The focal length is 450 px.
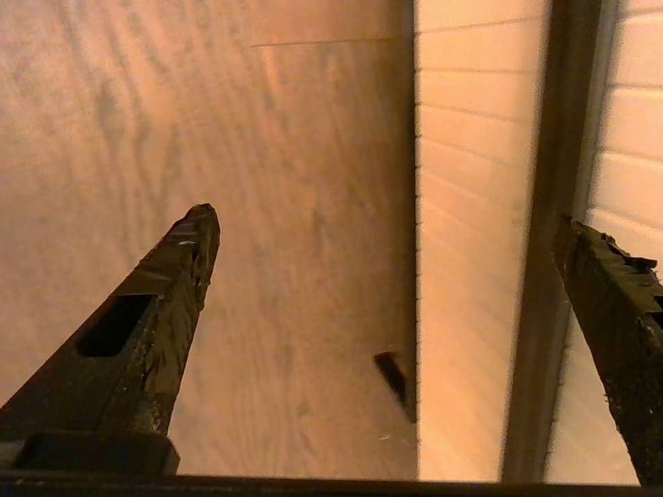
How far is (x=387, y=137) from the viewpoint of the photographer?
0.428 meters

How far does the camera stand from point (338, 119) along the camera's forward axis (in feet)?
1.339

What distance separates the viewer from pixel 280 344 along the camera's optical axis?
47.6cm

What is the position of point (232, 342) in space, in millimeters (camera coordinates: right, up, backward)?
(-101, -96, -457)

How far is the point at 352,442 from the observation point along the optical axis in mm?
561

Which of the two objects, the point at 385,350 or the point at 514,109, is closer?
the point at 514,109

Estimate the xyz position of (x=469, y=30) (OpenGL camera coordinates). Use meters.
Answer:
(0.070, 0.111, -0.223)

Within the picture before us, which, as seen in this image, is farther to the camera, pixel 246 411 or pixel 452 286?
pixel 246 411

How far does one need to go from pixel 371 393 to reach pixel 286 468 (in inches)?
5.45

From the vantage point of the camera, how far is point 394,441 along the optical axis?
0.585 m

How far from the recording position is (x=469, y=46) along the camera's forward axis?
0.226m

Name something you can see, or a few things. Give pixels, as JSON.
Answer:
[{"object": "handle", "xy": [559, 208]}]

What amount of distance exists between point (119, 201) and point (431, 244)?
0.258m

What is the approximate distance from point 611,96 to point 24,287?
1.411 feet

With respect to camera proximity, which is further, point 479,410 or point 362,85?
point 362,85

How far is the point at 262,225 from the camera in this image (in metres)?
0.422

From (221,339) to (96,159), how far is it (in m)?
0.202

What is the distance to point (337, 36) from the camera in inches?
15.03
